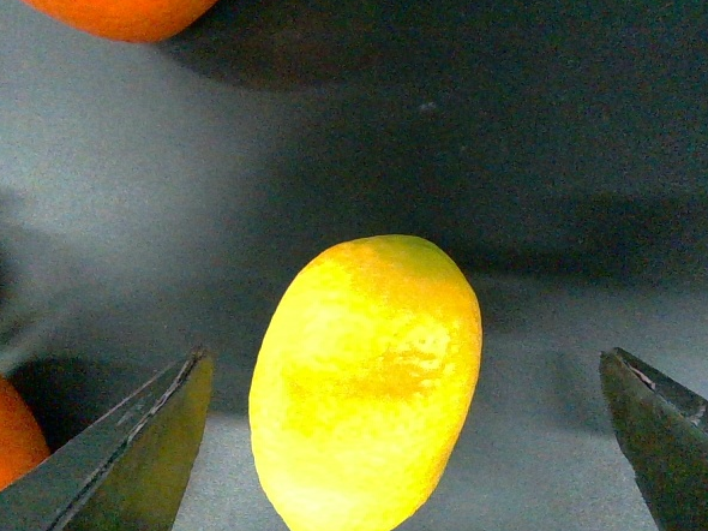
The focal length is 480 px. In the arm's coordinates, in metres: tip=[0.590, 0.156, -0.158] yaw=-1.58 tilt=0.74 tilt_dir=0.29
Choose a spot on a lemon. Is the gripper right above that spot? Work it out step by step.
Lemon: at (366, 385)
Going straight down, the gripper lands at: (402, 365)
Gap right in the image ≈ -0.007 m
Gap up in the image ≈ -0.004 m
Image right, in the arm's axes = (cos(yaw), sin(yaw)) = (cos(-1.58), sin(-1.58)) = (-0.009, -1.000)
Image up, in the arm's axes = (-sin(yaw), cos(yaw)) = (1.000, -0.009)
Move = gap right × image right + gap up × image up = -0.007 × (-0.009, -1.000) + (-0.004) × (1.000, -0.009) = (-0.004, 0.007) m
New position = tip + move = (0.590, 0.156) + (-0.004, 0.007) = (0.586, 0.163) m
Length of the move = √((-0.004)² + 0.007²) = 0.008 m
Lined up (within 0.02 m)? 0.008 < 0.02, so yes
